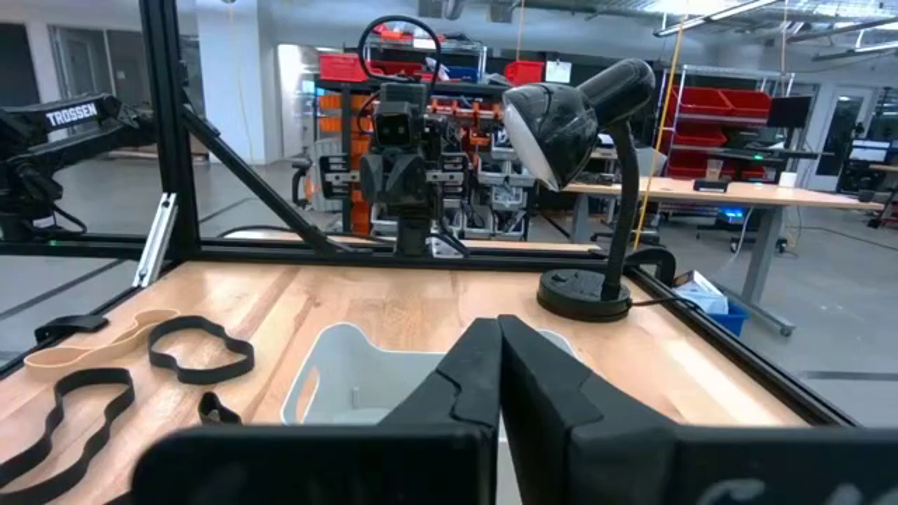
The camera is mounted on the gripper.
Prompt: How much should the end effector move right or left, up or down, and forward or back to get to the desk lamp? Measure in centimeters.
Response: right 10.1, then up 2.6, then forward 41.5

